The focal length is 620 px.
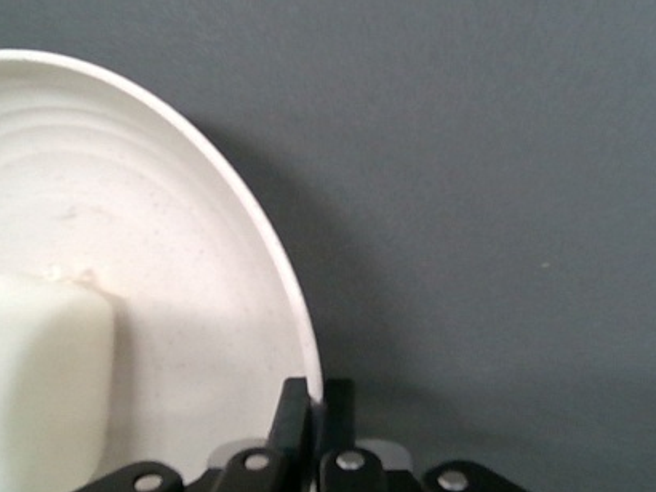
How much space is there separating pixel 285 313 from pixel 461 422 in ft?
0.225

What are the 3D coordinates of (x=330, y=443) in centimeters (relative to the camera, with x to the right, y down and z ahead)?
(0.1, 4.1, 13.3)

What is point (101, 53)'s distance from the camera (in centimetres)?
19.9

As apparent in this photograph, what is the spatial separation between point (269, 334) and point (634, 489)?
0.394 feet

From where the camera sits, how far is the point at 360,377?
19.8 cm

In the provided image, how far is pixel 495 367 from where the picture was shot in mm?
191

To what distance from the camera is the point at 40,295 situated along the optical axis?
0.574 feet

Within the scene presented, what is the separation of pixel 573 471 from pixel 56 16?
21.8 cm

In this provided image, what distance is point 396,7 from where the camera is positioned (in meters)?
0.182

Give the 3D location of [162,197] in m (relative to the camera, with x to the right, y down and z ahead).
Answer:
(-0.048, -0.014, 0.180)

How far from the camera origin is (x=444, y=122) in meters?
0.184

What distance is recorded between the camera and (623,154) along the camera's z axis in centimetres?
17.6

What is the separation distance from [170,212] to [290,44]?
0.207 ft

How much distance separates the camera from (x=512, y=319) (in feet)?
0.616

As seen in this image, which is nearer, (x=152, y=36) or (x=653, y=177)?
(x=653, y=177)

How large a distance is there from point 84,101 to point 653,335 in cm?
17.8

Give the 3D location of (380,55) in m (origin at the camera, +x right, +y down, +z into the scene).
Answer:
(0.016, -0.058, 0.184)

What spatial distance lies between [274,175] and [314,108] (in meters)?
0.024

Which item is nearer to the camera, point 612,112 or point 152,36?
point 612,112

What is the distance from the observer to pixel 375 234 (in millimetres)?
192
